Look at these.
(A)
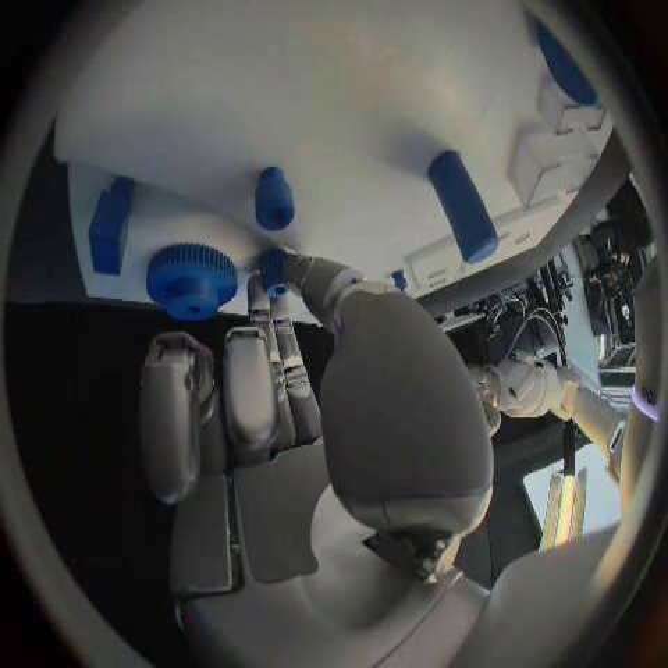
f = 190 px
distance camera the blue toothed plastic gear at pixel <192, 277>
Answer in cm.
8.9

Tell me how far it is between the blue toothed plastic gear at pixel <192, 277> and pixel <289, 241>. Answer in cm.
5.9

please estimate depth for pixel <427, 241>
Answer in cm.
13.2

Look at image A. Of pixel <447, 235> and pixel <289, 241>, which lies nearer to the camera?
pixel <289, 241>

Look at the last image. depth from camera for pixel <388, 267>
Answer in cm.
16.8

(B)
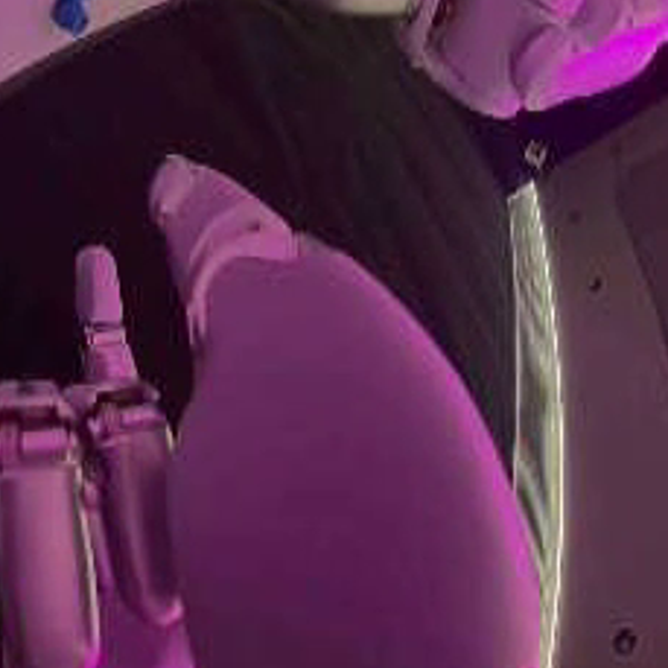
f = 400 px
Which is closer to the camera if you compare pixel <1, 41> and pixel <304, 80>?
pixel <1, 41>

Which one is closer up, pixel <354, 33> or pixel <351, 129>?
pixel <351, 129>

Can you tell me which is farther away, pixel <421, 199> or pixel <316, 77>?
pixel <421, 199>

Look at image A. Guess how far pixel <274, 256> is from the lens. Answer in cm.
10.6

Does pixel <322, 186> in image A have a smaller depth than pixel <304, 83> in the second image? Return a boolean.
True

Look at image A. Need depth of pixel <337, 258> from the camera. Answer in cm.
12.7

